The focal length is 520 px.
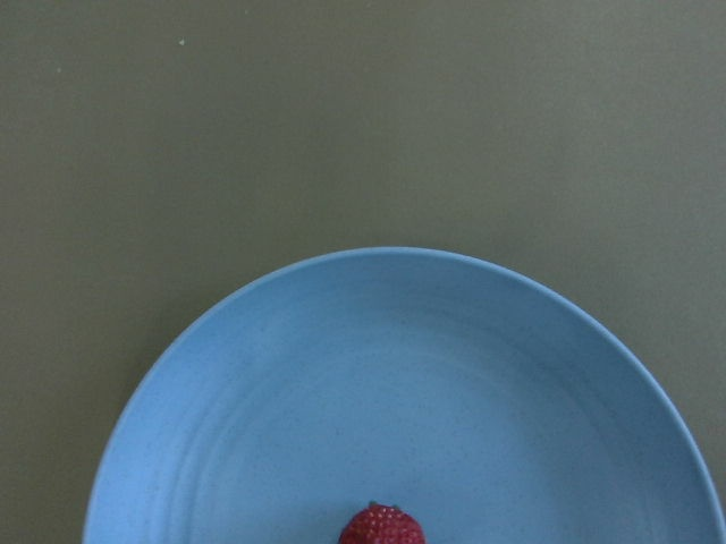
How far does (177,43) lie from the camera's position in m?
0.262

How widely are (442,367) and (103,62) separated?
0.736ft

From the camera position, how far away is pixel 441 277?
201mm

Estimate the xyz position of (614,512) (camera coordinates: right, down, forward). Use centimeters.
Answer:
(9.3, 9.0, 19.4)

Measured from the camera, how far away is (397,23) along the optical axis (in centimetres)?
25.0

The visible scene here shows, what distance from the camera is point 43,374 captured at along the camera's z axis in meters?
0.237

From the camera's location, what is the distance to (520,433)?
206 mm

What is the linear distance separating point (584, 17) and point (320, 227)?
0.155m

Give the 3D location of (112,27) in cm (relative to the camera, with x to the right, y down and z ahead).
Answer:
(-12.9, -12.4, 26.8)

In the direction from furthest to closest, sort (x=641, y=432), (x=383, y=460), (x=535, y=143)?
1. (x=535, y=143)
2. (x=383, y=460)
3. (x=641, y=432)

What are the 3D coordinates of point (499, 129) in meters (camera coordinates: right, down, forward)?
(0.061, -0.063, 0.235)

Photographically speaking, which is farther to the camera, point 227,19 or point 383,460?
point 227,19

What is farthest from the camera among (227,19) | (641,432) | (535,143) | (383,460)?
(227,19)

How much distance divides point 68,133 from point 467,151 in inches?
7.67

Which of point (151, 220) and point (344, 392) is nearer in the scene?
point (344, 392)

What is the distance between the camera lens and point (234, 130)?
249 millimetres

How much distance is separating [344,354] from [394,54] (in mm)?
142

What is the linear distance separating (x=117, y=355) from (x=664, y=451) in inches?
8.80

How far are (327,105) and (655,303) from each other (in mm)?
167

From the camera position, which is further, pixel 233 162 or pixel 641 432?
pixel 233 162

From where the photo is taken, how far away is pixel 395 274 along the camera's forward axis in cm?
20.4

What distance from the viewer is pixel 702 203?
0.219 m

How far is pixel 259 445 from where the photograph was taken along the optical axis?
0.698ft
